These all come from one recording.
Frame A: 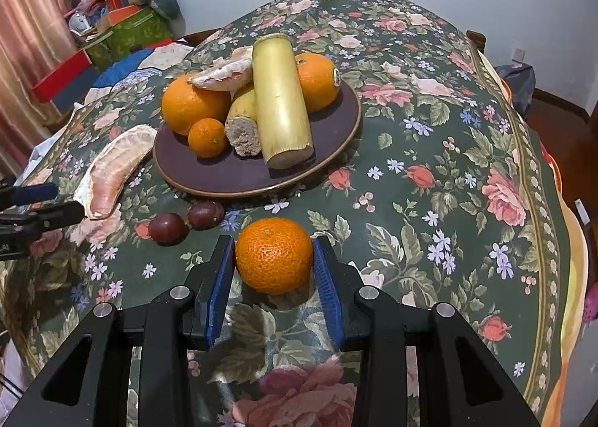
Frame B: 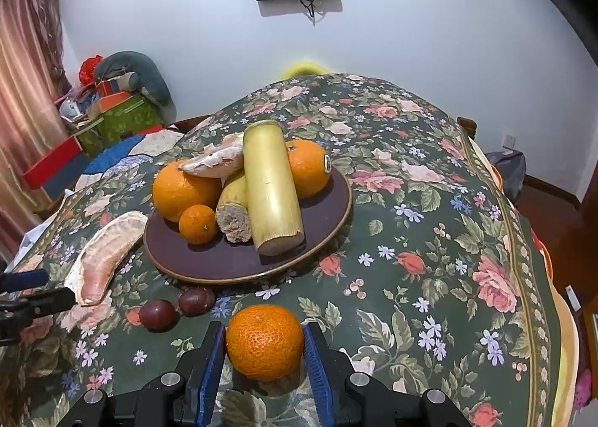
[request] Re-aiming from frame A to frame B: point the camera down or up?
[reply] Up.
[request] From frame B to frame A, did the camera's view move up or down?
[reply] Down.
